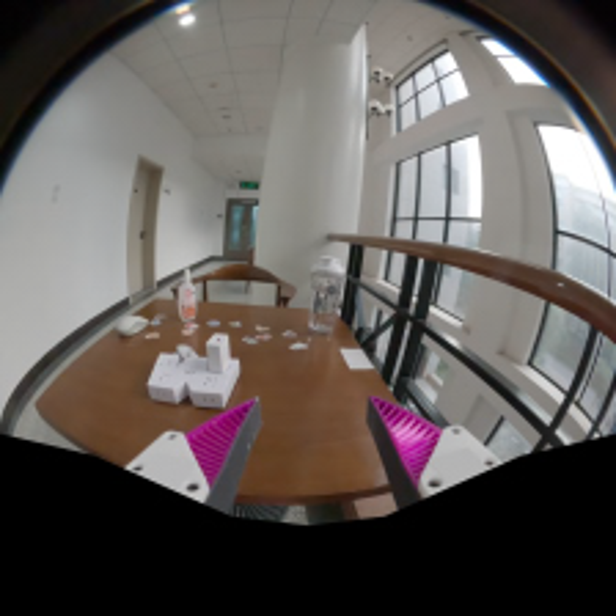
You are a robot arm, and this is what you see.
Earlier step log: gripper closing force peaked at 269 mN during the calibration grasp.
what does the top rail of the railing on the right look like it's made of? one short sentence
The top rail looks like it's made of wood.
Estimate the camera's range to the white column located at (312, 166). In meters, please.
1.50m
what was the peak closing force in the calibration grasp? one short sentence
The closing force peaked at 269 mN.
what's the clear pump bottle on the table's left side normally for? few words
dispensing liquid by pump
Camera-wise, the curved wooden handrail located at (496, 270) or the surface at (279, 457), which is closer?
The surface at (279, 457)
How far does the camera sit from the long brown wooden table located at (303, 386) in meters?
0.42m
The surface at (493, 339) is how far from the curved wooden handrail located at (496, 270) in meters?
3.23m
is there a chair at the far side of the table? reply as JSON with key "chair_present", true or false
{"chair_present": true}
